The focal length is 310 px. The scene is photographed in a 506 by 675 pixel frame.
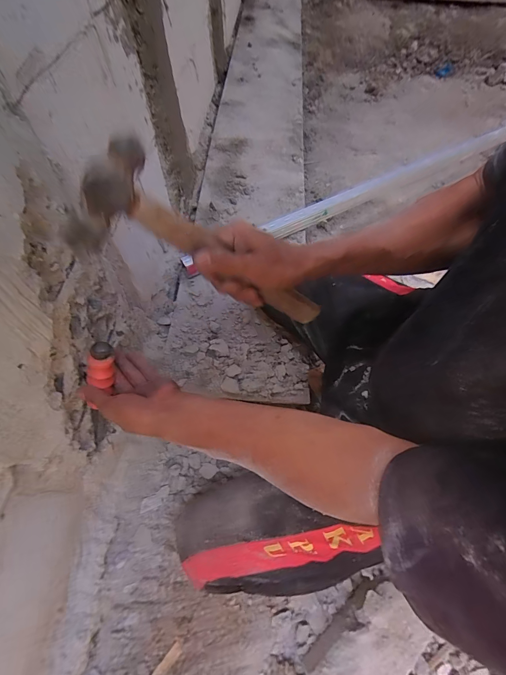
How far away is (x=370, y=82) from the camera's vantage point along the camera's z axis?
4.536 ft

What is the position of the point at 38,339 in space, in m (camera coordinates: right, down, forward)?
(-0.219, 0.002, 0.318)

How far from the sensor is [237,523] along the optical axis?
0.433 meters

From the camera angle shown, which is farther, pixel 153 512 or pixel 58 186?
pixel 153 512

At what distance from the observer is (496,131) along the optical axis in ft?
3.372

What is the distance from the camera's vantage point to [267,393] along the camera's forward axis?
0.601 m

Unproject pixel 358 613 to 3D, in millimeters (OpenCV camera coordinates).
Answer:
(169, 441, 501)

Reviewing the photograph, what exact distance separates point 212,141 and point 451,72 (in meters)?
1.284

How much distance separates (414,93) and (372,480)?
5.630 ft

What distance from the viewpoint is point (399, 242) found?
0.347 meters

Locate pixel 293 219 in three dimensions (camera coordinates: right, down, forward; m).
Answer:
(0.100, -0.294, 0.781)

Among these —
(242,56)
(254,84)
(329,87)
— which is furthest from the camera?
(329,87)

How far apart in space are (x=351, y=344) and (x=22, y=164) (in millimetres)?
471

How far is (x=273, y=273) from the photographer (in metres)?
0.321

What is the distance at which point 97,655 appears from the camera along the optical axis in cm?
45.4

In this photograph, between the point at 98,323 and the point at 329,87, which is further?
the point at 329,87

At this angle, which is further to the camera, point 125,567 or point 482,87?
point 482,87

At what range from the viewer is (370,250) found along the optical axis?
0.344 meters

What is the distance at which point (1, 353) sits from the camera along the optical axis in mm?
281

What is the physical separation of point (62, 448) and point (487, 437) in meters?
0.434

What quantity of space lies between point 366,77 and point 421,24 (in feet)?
1.538

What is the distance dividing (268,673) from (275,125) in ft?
4.261

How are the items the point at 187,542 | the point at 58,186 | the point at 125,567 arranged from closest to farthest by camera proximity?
the point at 58,186, the point at 187,542, the point at 125,567
